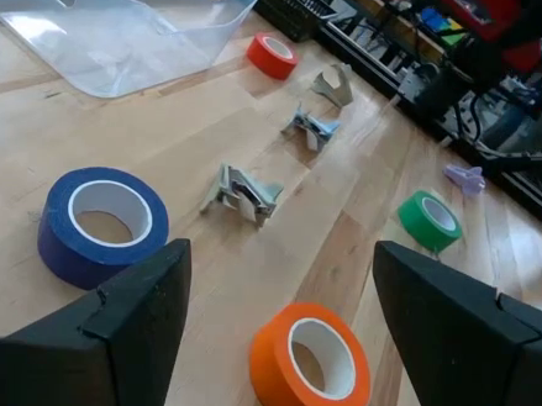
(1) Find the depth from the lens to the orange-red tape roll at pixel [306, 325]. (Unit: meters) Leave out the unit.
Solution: 0.227
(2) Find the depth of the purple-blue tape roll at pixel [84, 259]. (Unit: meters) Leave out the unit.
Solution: 0.184
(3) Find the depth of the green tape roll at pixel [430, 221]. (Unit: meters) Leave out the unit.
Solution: 0.391
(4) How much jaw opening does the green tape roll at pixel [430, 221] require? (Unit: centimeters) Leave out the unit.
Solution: 6.0
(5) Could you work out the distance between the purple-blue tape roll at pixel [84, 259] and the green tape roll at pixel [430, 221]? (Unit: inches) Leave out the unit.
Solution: 12.9
